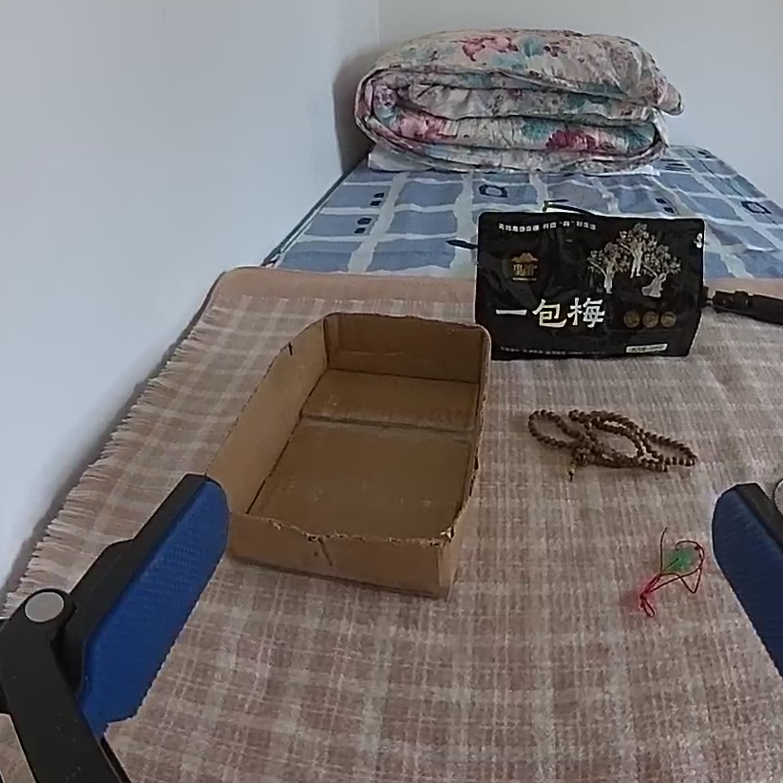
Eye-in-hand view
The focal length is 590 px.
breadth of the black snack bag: 147 mm.
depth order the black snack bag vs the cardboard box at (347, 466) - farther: The black snack bag.
